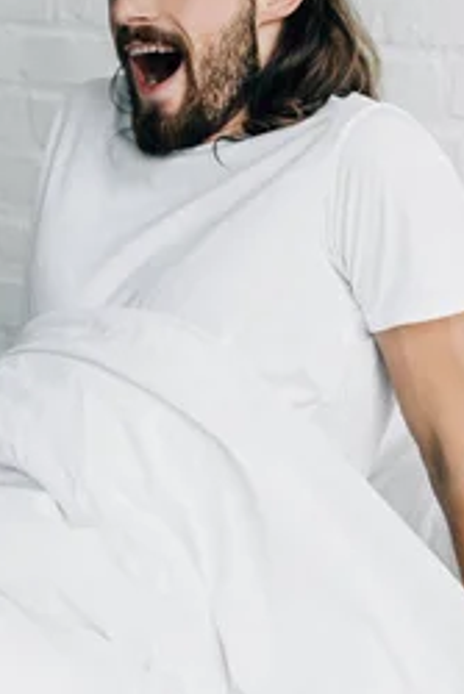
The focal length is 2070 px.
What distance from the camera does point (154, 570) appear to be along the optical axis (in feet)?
5.76

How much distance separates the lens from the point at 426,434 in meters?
1.85

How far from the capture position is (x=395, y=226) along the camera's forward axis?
6.11ft

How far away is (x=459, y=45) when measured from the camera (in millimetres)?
2443

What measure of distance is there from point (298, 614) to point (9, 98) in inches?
52.8

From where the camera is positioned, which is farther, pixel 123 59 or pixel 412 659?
pixel 123 59

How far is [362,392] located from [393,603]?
24 cm

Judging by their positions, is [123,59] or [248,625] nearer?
[248,625]

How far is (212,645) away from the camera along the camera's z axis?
1756 millimetres

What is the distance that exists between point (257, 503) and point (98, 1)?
1.19 metres

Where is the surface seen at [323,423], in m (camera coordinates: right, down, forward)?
(0.08, 0.07, 1.93)

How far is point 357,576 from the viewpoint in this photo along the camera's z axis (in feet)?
5.81

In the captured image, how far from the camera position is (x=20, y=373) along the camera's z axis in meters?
1.88

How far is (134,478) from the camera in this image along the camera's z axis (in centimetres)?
179

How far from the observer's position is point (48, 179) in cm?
217

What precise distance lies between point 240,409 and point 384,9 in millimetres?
847

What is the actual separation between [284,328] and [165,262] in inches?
6.6

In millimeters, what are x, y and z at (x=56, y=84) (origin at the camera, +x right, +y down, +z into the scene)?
(-243, -364, 2863)

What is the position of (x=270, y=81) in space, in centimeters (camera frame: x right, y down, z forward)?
(4, -27, 208)

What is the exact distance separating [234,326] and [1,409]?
0.23m
